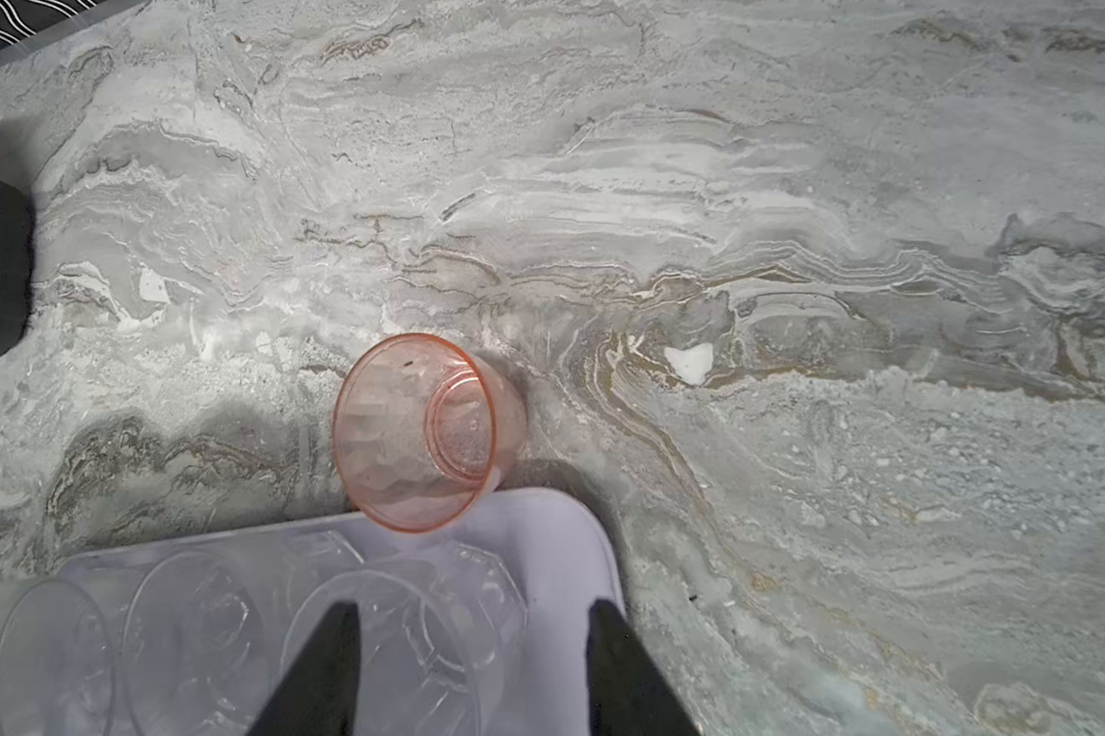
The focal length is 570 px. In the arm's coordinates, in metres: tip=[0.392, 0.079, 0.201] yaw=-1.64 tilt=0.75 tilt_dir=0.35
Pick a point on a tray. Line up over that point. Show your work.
Tray: at (540, 529)
Spot straight below the gripper: (619, 513)
Error right in the picture ≈ -0.037 m
Error up in the picture ≈ -0.009 m
Picture right, in the arm's axes = (cos(yaw), sin(yaw)) = (cos(-1.64), sin(-1.64)) = (-0.069, -0.998)
Picture up, in the arm's axes = (-sin(yaw), cos(yaw)) = (0.998, -0.069)
Move = error right × picture right + error up × picture up = -0.037 × (-0.069, -0.998) + (-0.009) × (0.998, -0.069) = (-0.006, 0.038) m
Goal = tip + move = (0.392, 0.079) + (-0.006, 0.038) = (0.386, 0.117) m
Length of the move = √((-0.006)² + 0.038²) = 0.038 m
Lined up to begin with (within 0.02 m)? 0.038 ≥ 0.02, so no
